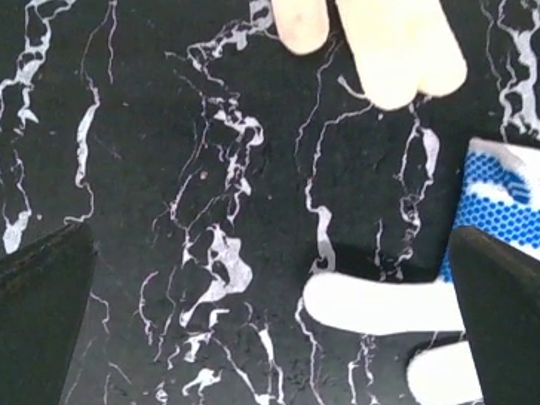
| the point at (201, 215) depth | 0.33 m |
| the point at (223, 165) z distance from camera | 0.33 m |
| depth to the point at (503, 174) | 0.27 m |
